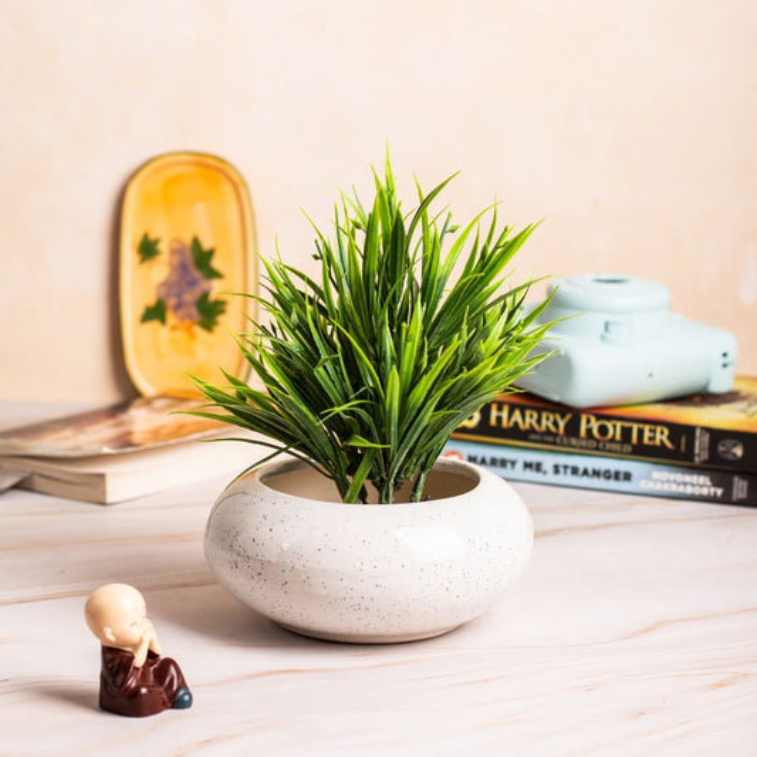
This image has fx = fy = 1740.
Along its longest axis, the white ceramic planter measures 13.8 centimeters.
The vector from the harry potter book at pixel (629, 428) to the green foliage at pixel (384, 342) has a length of 27.9 centimeters.
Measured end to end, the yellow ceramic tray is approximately 17.7 centimeters.
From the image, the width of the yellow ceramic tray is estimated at 9.8 centimeters.
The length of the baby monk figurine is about 5.5 centimeters.
